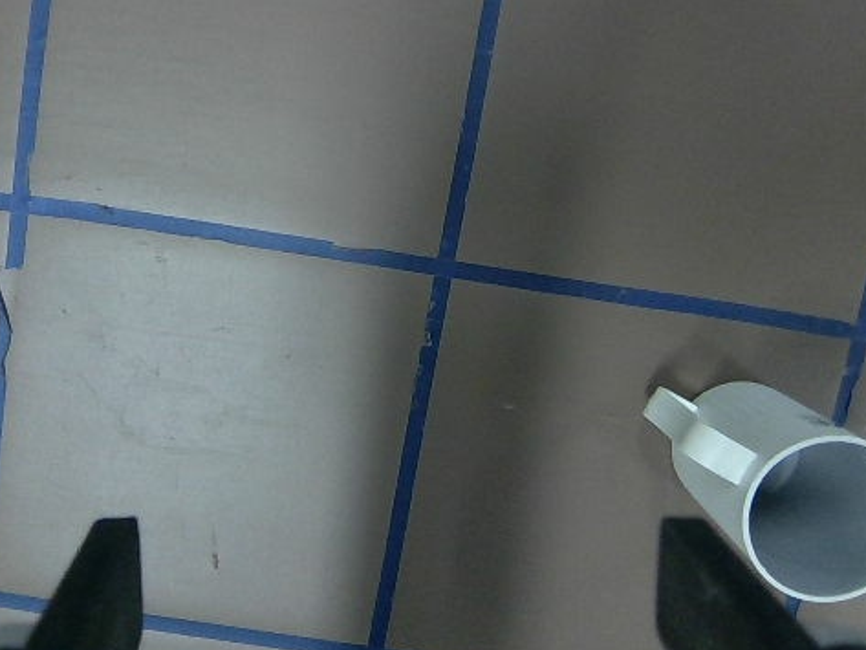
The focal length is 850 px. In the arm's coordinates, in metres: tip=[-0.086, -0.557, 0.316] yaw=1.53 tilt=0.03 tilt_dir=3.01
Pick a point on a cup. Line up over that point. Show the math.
Cup: at (804, 495)
Going straight down, the gripper lands at: (352, 289)
Offset right in the picture ≈ 0.246 m
Offset up in the picture ≈ -0.117 m
Picture right, in the arm's axes = (cos(yaw), sin(yaw)) = (cos(1.53), sin(1.53)) = (0.041, 0.999)
Picture up, in the arm's axes = (-sin(yaw), cos(yaw)) = (-0.999, 0.041)
Move = offset right · picture right + offset up · picture up = 0.246 · (0.041, 0.999) + (-0.117) · (-0.999, 0.041) = (0.127, 0.241) m
Target = tip + move = (-0.086, -0.557) + (0.127, 0.241) = (0.041, -0.316) m
Distance to move = √(0.127² + 0.241²) = 0.272 m
Lined up already (within 0.02 m)? 0.272 ≥ 0.02, so no
